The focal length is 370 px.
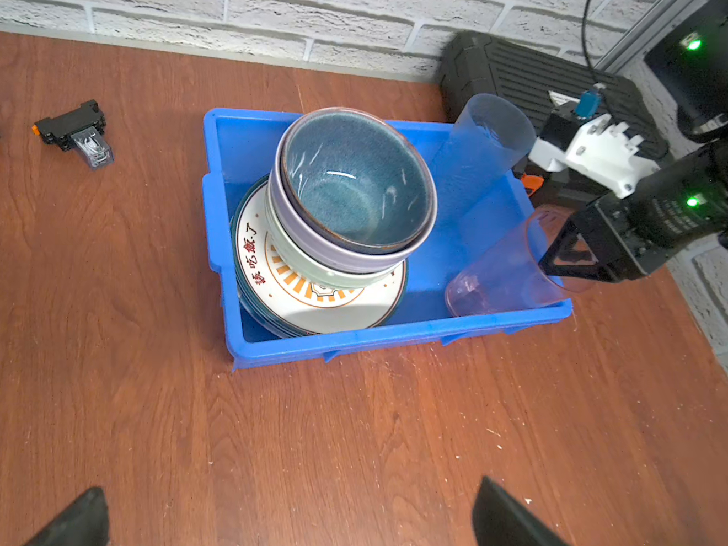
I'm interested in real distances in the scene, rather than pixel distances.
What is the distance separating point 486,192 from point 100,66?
527mm

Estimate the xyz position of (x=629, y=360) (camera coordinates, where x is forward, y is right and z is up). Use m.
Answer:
(0.601, 0.363, -0.118)

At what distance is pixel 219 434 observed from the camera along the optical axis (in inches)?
12.99

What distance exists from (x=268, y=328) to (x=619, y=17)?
0.830 meters

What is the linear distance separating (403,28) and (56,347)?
0.660 metres

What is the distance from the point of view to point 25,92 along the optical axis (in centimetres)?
38.7

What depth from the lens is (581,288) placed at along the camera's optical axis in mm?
403

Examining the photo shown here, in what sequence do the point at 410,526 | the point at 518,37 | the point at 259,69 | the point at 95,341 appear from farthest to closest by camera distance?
the point at 518,37
the point at 259,69
the point at 410,526
the point at 95,341

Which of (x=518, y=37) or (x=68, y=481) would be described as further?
(x=518, y=37)

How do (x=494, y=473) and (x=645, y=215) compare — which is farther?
(x=494, y=473)

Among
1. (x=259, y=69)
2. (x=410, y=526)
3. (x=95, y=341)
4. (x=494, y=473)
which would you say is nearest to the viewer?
(x=95, y=341)

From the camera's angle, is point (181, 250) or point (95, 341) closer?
point (95, 341)

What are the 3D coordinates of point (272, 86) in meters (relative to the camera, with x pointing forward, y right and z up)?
(0.553, -0.142, 0.261)

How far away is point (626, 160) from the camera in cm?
37.8

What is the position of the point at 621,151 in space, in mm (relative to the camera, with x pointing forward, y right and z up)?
(381, 219, 98)

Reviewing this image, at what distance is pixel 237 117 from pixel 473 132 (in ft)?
0.826

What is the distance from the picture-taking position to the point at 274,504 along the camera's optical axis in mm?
327

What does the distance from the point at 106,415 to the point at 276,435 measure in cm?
15.9

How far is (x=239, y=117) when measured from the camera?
37.0 cm

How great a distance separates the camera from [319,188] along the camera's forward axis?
14.49 inches

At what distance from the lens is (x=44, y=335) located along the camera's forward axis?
29.8 cm

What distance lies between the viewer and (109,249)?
35.4 cm

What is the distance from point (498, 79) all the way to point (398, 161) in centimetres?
34.7
